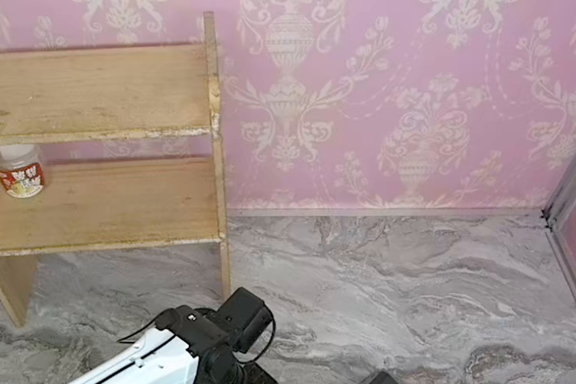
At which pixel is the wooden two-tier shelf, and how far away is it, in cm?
(82, 206), 95.5 cm
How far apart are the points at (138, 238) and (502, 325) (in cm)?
68.1
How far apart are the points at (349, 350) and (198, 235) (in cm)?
34.5
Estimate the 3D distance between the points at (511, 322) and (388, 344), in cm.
24.5
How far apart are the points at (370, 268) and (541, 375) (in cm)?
35.8
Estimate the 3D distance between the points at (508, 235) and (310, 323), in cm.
48.6
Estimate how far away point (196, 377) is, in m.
0.599
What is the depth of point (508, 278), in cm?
112.3
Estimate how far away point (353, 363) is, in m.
1.002
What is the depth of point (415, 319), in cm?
105.6
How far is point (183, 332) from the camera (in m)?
0.599
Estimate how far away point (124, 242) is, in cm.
89.9
